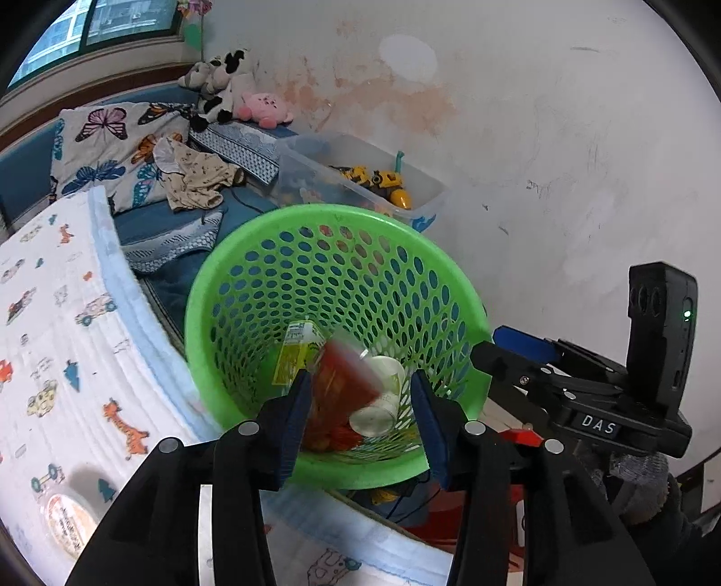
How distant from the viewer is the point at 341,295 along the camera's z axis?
38.6 cm

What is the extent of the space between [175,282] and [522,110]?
0.985 meters

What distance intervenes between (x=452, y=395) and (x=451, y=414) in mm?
169

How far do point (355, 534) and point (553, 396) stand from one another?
0.151m

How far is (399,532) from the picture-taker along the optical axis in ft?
0.489

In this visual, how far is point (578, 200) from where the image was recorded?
21.49 inches

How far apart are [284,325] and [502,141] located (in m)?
0.718

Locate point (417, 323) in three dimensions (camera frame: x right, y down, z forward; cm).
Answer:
(7.2, 2.1, 34.3)

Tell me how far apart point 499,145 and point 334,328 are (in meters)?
0.658

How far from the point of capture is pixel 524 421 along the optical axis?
1.055 m

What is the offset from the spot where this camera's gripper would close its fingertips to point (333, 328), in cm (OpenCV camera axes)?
(-4.1, 0.0, 31.0)

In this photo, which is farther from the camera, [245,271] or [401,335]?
[401,335]

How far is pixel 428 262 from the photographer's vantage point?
0.300 meters

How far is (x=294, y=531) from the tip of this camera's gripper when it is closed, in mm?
118

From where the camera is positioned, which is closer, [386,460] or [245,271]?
[386,460]

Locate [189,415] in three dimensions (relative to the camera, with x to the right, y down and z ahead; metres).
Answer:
(-0.119, 0.076, 0.158)

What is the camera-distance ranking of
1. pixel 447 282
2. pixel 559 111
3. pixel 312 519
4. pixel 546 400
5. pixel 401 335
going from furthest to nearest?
pixel 559 111 > pixel 401 335 > pixel 447 282 > pixel 312 519 > pixel 546 400

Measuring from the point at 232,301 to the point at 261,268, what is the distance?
1.95 inches

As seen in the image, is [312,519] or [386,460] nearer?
[312,519]

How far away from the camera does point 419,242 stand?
0.977 feet

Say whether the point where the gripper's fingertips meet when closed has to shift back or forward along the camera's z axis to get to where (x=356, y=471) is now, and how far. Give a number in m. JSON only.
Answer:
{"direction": "forward", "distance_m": 0.023}

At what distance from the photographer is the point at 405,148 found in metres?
0.750

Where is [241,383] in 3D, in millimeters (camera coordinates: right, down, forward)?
(-129, 83, 276)

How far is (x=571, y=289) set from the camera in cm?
68.5

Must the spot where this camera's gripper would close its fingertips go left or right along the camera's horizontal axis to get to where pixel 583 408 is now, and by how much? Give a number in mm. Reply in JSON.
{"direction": "right", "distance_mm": 106}

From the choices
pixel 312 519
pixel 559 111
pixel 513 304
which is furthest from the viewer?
pixel 513 304

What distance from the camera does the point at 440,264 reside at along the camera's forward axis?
29.1 cm
